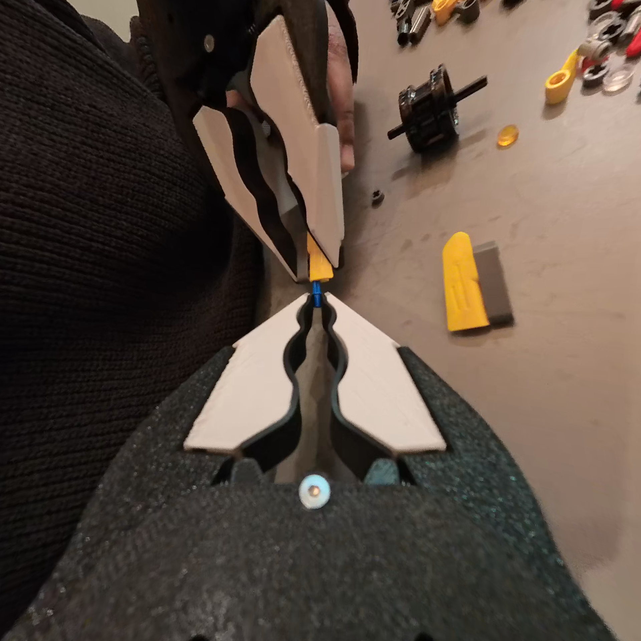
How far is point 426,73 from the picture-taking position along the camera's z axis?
6.45 inches

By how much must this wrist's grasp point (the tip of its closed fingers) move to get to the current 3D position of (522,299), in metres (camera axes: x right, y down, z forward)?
(0.079, 0.006, -0.048)

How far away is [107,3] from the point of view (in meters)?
2.178

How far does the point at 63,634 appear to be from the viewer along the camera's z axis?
37mm

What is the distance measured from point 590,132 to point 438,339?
0.097 m

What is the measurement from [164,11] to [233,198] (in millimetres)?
80

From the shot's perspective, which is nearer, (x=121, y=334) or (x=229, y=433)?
(x=229, y=433)

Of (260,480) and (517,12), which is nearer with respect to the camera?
(260,480)

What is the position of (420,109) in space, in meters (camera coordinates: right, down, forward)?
(0.048, -0.101, 0.128)

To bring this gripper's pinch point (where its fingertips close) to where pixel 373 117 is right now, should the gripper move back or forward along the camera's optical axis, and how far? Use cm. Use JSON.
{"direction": "forward", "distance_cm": 3.3}

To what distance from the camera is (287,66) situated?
11.0 centimetres

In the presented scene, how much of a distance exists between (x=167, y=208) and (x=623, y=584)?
26.1 centimetres

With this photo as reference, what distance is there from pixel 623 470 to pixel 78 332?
0.754ft

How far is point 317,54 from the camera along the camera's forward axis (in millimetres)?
105

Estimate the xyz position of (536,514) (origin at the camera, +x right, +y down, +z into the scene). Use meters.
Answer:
(0.042, 0.038, 0.052)

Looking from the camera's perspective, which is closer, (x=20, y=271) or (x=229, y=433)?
(x=229, y=433)

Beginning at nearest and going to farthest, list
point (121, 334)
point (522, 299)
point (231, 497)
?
point (231, 497) → point (522, 299) → point (121, 334)

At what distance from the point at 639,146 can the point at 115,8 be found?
3696 millimetres

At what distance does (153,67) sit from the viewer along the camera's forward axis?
0.242 m

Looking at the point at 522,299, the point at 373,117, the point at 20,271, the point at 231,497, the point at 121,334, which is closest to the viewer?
the point at 231,497

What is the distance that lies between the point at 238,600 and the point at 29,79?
0.251 meters

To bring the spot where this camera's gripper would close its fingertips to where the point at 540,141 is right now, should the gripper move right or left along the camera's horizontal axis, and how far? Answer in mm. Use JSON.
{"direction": "right", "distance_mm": 93}

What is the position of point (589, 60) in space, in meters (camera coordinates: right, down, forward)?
(0.107, -0.104, 0.107)

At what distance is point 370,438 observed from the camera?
2.61 inches

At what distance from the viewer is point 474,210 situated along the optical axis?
12.5 cm

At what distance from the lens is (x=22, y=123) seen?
0.138 meters

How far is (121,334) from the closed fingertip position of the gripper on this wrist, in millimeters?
120
